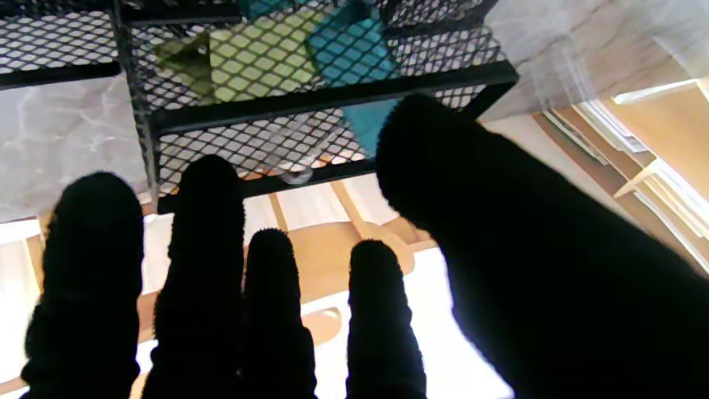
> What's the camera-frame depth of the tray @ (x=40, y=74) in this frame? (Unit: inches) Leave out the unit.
5.2
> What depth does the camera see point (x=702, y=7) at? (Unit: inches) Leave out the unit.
16.0
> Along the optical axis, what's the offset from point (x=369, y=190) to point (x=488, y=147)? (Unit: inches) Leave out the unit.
-12.4
